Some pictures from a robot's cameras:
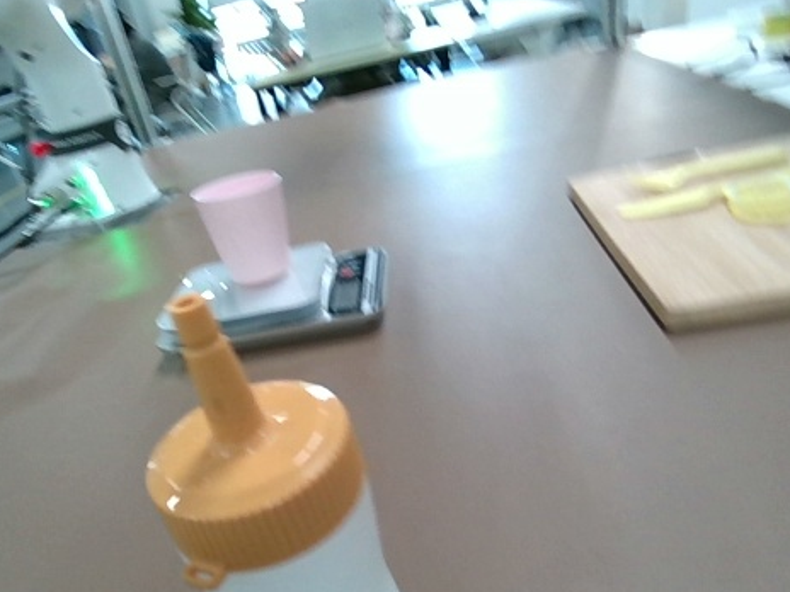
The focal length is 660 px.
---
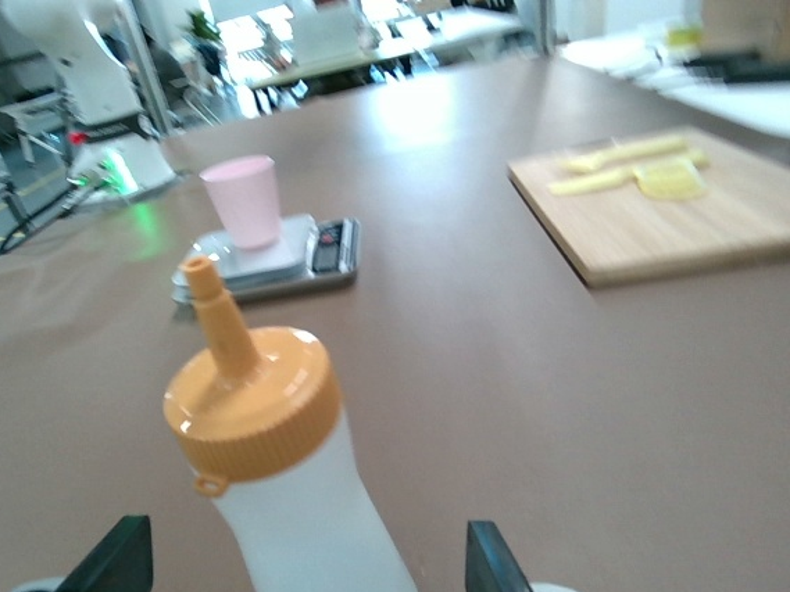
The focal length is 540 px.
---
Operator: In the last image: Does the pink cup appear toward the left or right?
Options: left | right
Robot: left
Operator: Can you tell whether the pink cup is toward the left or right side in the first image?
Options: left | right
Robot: left
